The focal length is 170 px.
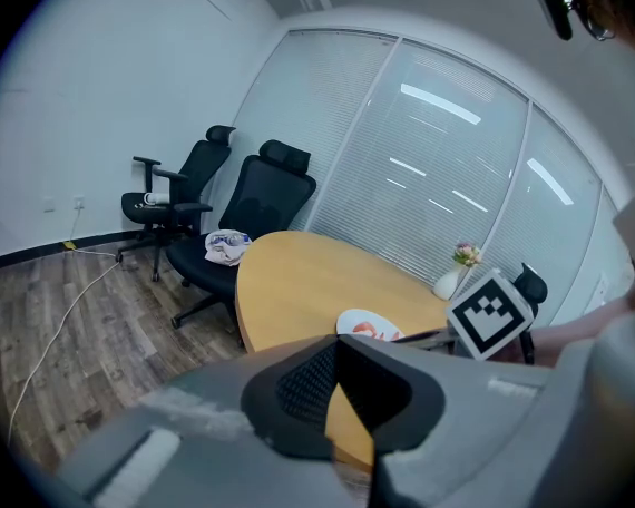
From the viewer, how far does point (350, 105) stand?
0.831 metres

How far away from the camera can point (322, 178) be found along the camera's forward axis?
39.41 inches

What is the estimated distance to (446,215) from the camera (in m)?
0.793

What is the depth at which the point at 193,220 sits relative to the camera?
81.7 centimetres

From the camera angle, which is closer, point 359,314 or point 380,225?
point 359,314

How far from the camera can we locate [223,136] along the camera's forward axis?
1.057 m

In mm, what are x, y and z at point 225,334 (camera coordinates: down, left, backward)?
(468, 534, -869)

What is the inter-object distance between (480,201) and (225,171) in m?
1.874

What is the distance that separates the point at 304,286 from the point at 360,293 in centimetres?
15.4

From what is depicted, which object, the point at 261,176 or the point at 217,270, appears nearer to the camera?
the point at 217,270

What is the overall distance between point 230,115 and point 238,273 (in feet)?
5.298

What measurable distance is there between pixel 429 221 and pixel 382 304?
722 millimetres

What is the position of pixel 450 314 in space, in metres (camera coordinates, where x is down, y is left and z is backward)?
(0.060, -0.126, -0.129)

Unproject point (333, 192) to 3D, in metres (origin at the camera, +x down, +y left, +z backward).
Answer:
(-0.387, -0.098, -1.003)

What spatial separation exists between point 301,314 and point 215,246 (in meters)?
0.715

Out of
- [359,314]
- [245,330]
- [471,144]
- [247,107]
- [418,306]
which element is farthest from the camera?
[247,107]

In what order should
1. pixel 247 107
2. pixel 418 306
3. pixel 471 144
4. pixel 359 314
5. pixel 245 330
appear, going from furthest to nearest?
pixel 247 107 → pixel 471 144 → pixel 418 306 → pixel 359 314 → pixel 245 330

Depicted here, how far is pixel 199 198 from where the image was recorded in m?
1.097

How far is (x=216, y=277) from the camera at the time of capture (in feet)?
2.239

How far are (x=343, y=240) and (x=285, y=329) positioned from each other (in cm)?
87.1

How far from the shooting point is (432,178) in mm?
778

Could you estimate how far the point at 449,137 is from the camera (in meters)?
0.680
